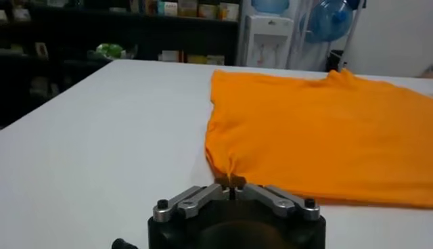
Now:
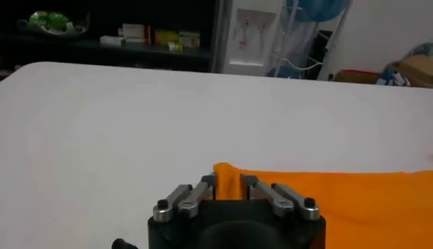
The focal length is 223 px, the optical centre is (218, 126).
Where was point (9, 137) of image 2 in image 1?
[114, 84]
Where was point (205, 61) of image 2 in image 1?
hidden
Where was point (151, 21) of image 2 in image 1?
[185, 48]
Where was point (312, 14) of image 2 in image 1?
[322, 35]
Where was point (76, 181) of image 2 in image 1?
[147, 98]
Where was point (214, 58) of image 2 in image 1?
hidden
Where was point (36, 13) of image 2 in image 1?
[101, 45]
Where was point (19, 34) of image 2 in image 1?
[88, 60]
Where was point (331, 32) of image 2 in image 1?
[342, 51]
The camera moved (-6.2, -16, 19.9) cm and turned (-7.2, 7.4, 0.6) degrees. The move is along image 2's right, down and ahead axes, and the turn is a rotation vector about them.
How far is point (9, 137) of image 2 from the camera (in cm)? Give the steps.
Match in image 1: (114, 84)
Lens distortion: small
With the camera's turn undone = (114, 84) rotated by (7.2, -7.4, -0.6) degrees = (71, 51)
Shift in y = 51 - 137 = -86 px
Pixels from centre = 51 - 126 = -75 px
Depth = (focal length * move down - pixels from centre * move ahead) / shift = (223 * (-16) - (-75) * 19.9) / (-86) = (-3568 - (-1492.5)) / (-86) = -2075.5 / (-86) = 24.1 cm
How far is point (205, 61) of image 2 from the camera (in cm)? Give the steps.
Match in image 1: hidden, so can't triangulate
Estimated depth ~ 151.1 cm
